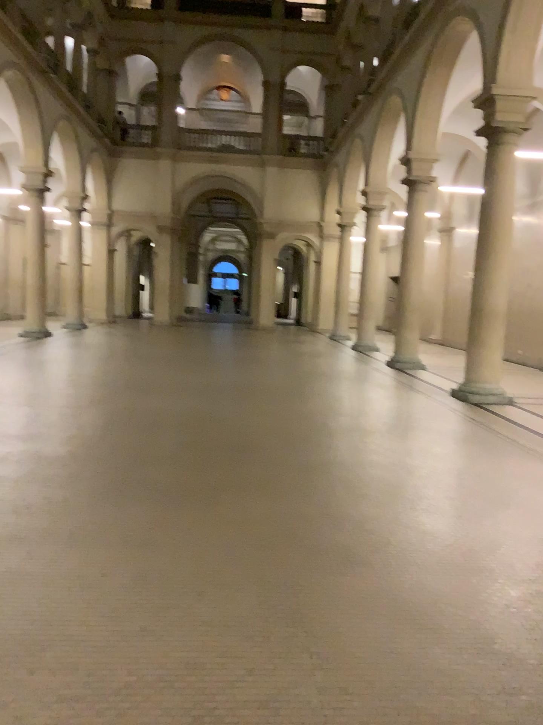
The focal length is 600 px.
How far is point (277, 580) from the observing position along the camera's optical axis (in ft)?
10.3

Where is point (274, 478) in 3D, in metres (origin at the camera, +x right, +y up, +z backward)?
(0.03, -1.00, -4.83)

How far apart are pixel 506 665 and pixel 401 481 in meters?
2.37

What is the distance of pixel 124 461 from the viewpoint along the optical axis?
4.99 meters

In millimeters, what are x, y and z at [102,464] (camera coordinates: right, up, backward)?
(-1370, -892, -4887)

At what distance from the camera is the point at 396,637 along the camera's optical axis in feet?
8.81

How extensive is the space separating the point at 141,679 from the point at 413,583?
153cm

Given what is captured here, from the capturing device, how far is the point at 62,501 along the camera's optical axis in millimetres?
4102

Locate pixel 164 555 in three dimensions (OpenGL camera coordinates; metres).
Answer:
(-0.60, -1.12, -3.38)

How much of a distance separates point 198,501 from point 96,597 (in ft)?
4.57

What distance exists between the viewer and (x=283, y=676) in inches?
93.8

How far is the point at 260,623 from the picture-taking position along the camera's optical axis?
2.74m

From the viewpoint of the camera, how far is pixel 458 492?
184 inches

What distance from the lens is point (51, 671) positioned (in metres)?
2.35

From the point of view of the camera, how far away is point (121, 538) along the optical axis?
11.7 ft

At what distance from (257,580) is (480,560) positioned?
1355 mm
